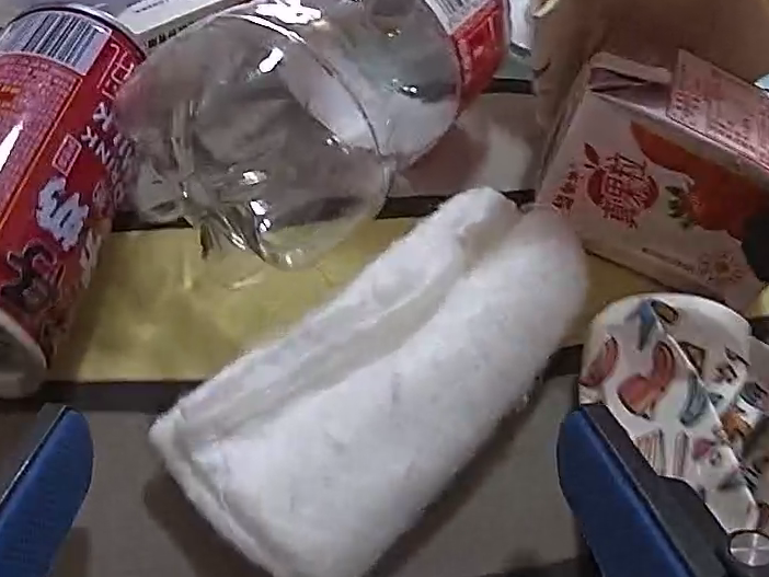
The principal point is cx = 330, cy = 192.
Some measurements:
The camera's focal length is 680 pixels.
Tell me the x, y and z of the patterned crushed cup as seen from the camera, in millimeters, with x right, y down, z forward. (71, 33, 114)
